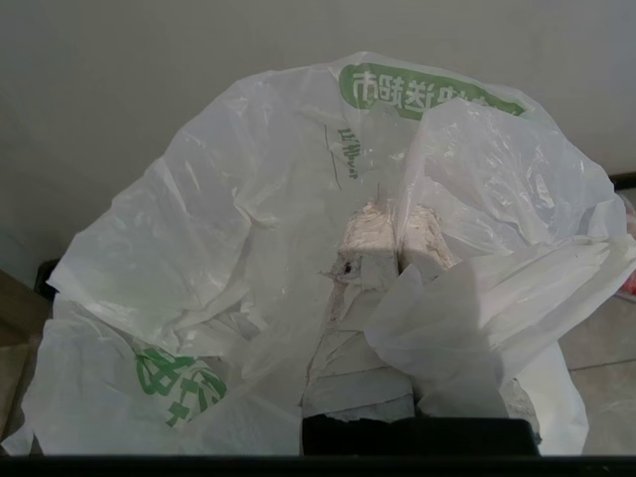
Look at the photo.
Depth of the spot at pixel <107, 93> from the viewer? Report lengths in millimetres.
Roughly 623 mm.
Tell me the distance from the viewpoint to the spot at pixel <348, 21>. Report lengths in millimetres.
Roughly 563 mm.
Depth to the spot at pixel <242, 21>, please. Report lengths in millimetres.
Roughly 552 mm.
How far from the camera would you say the spot at pixel <585, 80> is? Report lengths in millimetres.
Roughly 669 mm.
Depth of the spot at pixel <176, 114> from the viewer? Report lengths in millimetres.
Roughly 662 mm.
What's the length of the vector from the spot at pixel <242, 21> to the spot at pixel <612, 136>? Report lengths in millimetres.
Roughly 716 mm.
Which one is less deep in the scene, the spot at pixel <42, 101> or the spot at pixel <612, 136>?
The spot at pixel <42, 101>.
How much distance lies between the spot at pixel <176, 114> and the spot at pixel <107, 93>, point to point? Report lengths in millimetres.
Roughly 92 mm.
